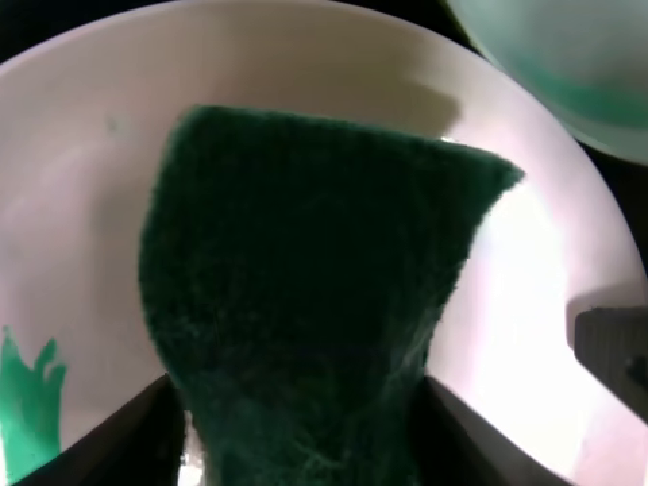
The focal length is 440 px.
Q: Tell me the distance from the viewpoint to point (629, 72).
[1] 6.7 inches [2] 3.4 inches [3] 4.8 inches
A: [3] 4.8 inches
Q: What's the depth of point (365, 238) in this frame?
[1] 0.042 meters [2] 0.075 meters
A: [2] 0.075 meters
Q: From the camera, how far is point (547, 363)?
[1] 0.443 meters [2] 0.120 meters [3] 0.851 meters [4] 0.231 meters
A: [2] 0.120 meters
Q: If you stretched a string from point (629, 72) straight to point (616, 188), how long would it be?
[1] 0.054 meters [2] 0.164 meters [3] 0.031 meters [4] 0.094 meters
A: [3] 0.031 meters
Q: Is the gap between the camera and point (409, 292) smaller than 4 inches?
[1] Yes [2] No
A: [1] Yes
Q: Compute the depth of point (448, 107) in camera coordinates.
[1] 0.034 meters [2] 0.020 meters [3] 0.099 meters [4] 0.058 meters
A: [3] 0.099 meters
